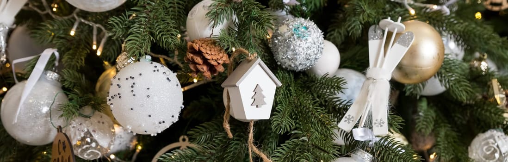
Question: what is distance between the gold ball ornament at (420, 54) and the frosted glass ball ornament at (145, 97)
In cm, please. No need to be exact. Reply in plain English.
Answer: roughly 33 centimetres

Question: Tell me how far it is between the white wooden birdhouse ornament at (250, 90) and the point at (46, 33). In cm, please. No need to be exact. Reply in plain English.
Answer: Estimated: 29 centimetres.

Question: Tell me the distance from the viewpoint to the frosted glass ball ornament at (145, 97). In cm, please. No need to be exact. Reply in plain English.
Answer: 58 centimetres or so.

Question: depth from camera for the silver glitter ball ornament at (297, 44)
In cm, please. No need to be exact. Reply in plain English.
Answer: 64 centimetres.

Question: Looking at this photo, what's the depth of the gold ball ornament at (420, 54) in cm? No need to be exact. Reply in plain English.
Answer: About 69 centimetres from the camera.

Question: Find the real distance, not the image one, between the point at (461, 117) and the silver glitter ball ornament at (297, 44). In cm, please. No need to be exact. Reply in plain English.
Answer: approx 32 centimetres

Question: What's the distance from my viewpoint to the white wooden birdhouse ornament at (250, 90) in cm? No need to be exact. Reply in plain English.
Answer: Around 58 centimetres.

